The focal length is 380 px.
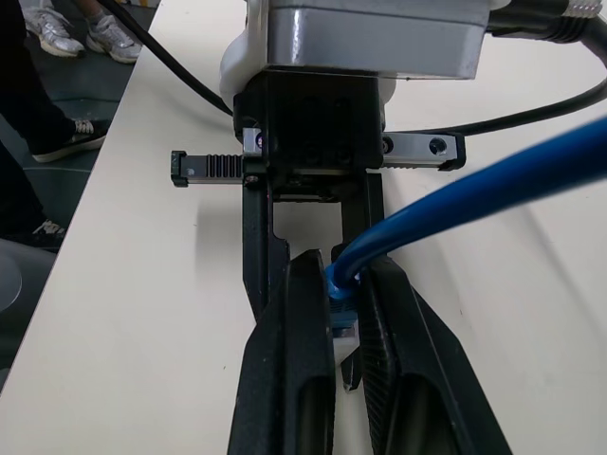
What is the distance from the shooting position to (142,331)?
14.7 centimetres

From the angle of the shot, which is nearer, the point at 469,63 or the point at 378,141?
the point at 469,63

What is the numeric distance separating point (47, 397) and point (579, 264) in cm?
24.2

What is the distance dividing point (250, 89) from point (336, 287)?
72mm

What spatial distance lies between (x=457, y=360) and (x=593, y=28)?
0.082 m

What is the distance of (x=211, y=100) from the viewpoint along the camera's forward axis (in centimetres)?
20.4

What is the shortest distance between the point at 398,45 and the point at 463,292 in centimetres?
13.6

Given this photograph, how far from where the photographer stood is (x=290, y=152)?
10.9cm

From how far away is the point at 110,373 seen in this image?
5.44 inches

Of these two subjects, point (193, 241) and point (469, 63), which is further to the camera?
point (193, 241)

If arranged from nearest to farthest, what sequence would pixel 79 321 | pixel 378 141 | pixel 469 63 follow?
pixel 469 63 < pixel 378 141 < pixel 79 321

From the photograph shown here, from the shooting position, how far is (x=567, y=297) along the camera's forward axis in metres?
0.175

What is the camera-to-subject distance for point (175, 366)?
140 millimetres

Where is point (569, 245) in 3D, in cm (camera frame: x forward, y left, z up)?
(19.1, -14.1, -1.0)

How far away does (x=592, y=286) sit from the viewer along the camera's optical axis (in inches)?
7.03

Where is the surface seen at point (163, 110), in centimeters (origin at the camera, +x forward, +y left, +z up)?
(21.4, 7.8, 6.8)

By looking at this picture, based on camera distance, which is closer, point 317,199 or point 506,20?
point 506,20

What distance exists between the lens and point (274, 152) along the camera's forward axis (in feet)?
0.354

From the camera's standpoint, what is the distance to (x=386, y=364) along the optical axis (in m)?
0.062

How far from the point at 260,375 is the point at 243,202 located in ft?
0.228

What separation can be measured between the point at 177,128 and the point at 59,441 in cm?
15.3

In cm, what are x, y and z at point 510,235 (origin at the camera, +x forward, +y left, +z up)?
(19.2, -11.0, -0.4)

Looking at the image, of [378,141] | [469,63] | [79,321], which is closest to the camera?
[469,63]
